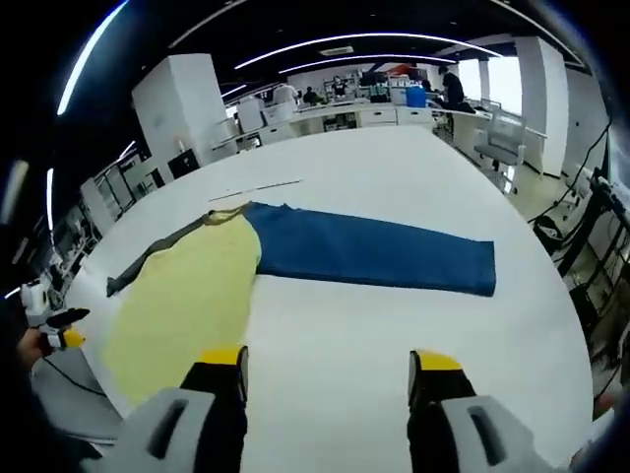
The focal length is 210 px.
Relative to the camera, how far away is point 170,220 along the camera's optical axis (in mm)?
530

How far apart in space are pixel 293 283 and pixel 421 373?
18.6 centimetres

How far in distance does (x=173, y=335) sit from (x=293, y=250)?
0.211 meters

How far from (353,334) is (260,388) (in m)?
0.103

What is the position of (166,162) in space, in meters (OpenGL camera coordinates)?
(-2.337, 1.354, -2.187)

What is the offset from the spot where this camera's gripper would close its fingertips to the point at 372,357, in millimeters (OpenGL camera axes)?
(30, -35, -34)

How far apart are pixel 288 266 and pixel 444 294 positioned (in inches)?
7.33

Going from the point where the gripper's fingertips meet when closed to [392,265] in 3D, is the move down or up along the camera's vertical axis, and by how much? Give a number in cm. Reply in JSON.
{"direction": "up", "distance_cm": 4.2}

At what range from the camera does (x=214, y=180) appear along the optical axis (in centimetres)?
70.4

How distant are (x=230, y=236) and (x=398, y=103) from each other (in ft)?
8.958

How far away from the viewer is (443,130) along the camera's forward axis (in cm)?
341.9

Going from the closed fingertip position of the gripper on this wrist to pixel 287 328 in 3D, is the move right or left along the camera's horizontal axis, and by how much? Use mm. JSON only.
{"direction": "left", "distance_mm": 49}

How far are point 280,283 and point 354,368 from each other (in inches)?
5.32

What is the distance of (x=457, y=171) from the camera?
379 mm

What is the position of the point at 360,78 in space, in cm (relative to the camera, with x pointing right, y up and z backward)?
(95.7, 468.6, -402.5)

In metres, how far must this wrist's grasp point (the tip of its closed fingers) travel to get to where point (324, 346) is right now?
0.061

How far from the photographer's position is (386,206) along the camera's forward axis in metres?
0.322

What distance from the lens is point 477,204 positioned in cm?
28.1

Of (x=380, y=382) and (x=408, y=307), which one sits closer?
(x=380, y=382)

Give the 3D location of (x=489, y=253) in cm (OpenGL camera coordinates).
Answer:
(21.1, 0.0, -20.5)

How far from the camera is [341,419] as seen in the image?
126 mm

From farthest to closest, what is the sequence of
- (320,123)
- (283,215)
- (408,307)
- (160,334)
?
(320,123) > (283,215) > (160,334) > (408,307)

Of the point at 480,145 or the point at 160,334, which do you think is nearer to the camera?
the point at 160,334

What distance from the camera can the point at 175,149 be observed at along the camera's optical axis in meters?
2.061

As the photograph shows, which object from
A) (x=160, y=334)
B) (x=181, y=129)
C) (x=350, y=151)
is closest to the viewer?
(x=160, y=334)

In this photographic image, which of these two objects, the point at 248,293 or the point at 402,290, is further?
the point at 248,293

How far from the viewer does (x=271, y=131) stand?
2025mm
